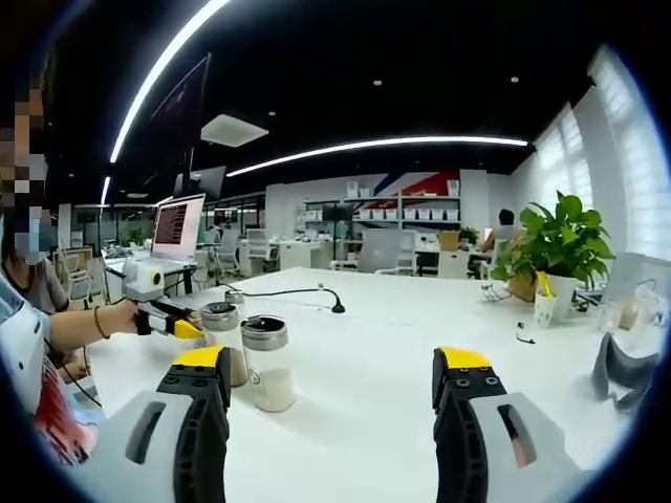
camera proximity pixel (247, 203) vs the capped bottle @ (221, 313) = capped bottle @ (221, 313)
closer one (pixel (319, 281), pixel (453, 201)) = pixel (319, 281)
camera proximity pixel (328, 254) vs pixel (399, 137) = pixel (399, 137)
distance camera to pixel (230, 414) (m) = 0.20
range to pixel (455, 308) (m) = 0.60
